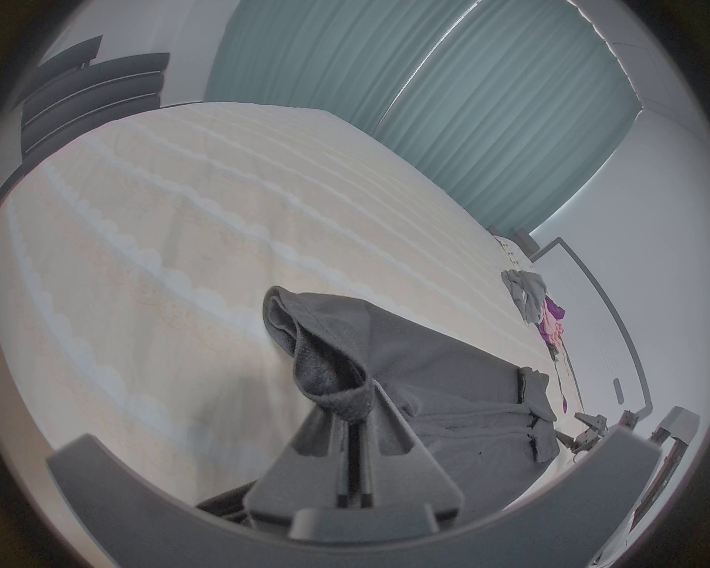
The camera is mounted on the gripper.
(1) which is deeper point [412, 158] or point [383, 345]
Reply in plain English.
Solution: My answer is point [412, 158].
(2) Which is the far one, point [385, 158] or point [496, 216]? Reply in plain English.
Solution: point [496, 216]
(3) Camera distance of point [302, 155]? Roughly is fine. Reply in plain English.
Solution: Approximately 305 mm.
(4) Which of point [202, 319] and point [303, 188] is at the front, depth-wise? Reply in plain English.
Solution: Point [202, 319] is nearer.
